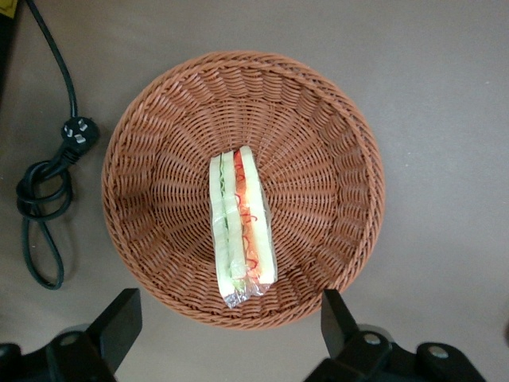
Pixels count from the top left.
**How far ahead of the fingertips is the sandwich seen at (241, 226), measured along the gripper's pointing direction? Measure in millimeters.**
121 mm

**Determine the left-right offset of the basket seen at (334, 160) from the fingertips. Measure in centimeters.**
right 10.1 cm

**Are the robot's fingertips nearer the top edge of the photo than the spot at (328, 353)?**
yes

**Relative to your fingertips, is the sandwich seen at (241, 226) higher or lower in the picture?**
higher

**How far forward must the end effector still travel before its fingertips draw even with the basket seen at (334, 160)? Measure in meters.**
0.195 m

